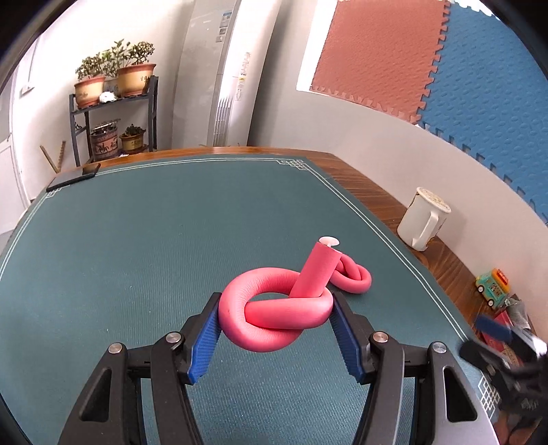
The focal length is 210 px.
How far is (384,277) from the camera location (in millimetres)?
276

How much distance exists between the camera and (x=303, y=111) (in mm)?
872

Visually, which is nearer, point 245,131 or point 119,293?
point 119,293

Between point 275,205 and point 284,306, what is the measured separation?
0.279 metres

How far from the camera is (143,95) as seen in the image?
84.5 centimetres

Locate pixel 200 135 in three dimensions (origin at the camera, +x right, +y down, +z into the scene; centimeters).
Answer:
(-45.3, -62.3, 108.1)

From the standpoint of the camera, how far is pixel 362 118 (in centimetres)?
59.2

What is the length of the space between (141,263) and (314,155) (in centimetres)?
61.8

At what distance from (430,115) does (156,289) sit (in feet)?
2.370

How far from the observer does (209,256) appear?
0.248m

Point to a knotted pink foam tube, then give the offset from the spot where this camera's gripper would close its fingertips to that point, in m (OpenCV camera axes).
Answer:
(274, 318), offset (-0.001, 0.003, -0.034)

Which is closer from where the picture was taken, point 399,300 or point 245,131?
point 399,300

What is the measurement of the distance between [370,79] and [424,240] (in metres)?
0.605

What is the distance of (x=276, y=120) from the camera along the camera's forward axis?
110.7 cm

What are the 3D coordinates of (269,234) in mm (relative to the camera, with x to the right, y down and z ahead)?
(-11, -9, 300)

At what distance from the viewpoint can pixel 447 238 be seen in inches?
16.12

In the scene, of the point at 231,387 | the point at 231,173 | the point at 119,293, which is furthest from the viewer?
the point at 231,173

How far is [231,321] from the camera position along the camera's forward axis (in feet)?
0.304

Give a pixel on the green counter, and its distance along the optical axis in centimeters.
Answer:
(137, 240), 24.1 centimeters
